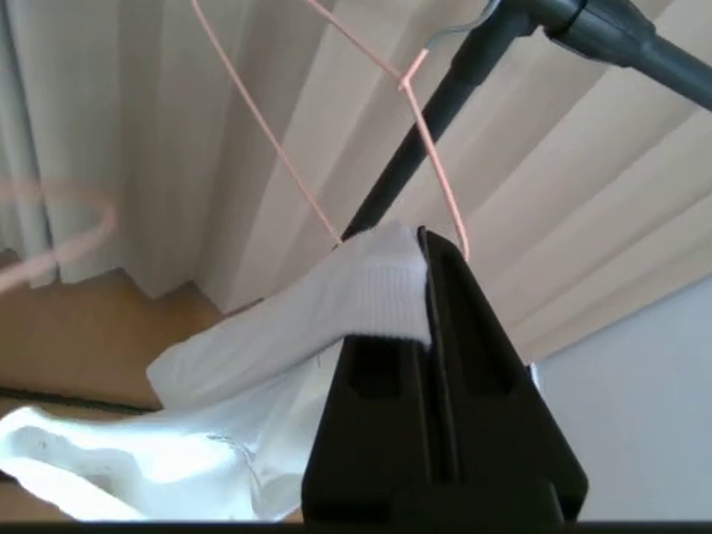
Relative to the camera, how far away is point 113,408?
1122 millimetres

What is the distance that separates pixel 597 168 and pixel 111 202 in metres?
0.956

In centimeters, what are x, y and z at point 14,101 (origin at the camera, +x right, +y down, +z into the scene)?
(-51.3, -24.9, 73.8)

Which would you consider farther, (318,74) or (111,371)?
(111,371)

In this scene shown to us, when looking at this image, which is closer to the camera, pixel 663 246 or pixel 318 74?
pixel 318 74

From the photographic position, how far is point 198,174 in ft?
3.089

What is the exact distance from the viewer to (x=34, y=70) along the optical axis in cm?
69.6

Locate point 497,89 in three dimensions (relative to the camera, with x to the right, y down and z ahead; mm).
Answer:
(217, -271, 724)

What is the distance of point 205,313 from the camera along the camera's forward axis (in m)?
1.332

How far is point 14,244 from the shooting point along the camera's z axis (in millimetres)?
1136

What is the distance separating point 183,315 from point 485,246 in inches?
31.82

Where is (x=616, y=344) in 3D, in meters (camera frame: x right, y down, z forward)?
(0.718, 0.214, 1.291)

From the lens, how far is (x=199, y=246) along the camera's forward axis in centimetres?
118.1

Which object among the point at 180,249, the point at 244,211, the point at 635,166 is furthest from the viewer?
the point at 180,249

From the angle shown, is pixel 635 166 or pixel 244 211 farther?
pixel 244 211

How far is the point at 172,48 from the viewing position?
0.677 m

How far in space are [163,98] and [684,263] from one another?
111.4cm

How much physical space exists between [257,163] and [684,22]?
26.59 inches

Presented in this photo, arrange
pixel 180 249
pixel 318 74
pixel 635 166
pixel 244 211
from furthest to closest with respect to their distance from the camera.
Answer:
pixel 180 249 → pixel 244 211 → pixel 635 166 → pixel 318 74

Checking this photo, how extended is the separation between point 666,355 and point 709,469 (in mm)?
267

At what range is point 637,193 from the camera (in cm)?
87.5

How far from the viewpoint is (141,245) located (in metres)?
1.096

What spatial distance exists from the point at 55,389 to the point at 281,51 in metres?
0.911
